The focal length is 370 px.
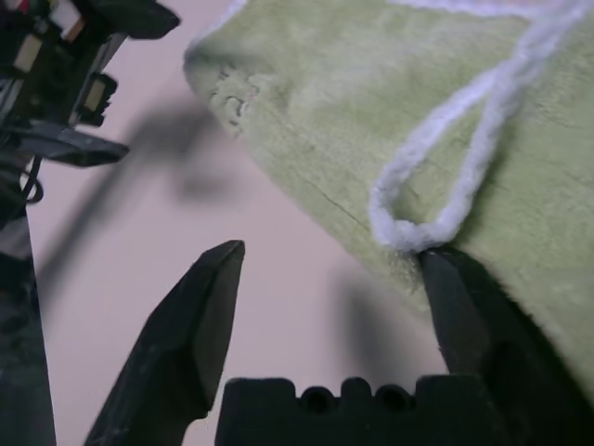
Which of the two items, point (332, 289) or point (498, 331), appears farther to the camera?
point (332, 289)

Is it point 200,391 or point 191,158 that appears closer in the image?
point 200,391

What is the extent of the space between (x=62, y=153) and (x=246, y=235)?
114mm

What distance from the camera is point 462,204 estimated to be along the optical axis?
0.382ft

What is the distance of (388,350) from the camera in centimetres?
14.0

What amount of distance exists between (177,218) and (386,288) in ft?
0.54

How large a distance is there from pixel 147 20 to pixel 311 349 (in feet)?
0.68

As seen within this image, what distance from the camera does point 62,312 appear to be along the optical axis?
11.60 inches

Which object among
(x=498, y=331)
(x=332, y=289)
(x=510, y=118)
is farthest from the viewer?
(x=332, y=289)

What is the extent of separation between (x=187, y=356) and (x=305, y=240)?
0.12 m

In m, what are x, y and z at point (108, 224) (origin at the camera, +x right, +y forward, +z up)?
(-0.160, 0.312, 0.001)

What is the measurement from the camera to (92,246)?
0.31 metres

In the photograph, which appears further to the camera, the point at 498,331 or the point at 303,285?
the point at 303,285

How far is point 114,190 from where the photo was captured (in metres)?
0.33

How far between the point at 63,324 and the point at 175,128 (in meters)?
0.18

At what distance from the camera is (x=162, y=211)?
271 millimetres

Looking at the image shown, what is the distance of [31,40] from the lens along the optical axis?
207 millimetres

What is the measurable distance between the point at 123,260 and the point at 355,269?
7.52 inches

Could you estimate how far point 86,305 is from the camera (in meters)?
0.28

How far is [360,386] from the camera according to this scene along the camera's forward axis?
0.218 feet

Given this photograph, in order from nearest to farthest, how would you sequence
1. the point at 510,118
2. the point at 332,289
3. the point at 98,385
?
the point at 510,118, the point at 332,289, the point at 98,385

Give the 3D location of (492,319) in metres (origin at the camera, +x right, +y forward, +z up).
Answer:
(0.043, 0.079, -0.020)

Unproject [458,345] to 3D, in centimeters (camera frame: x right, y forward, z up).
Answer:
(4.2, 9.3, -3.1)
